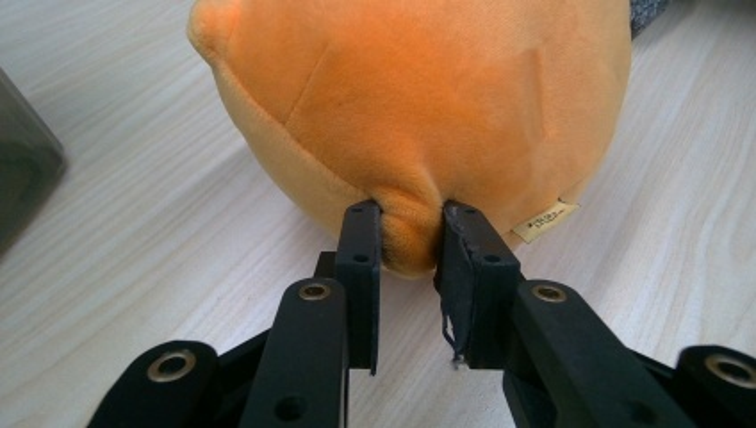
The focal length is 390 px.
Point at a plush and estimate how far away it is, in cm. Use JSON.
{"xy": [419, 98], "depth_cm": 9.0}
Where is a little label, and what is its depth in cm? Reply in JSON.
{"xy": [544, 218], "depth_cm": 11.1}
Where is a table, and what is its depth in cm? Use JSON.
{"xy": [161, 232], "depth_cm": 17.8}
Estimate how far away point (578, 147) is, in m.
0.100
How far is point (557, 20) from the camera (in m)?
0.090
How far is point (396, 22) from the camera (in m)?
0.087
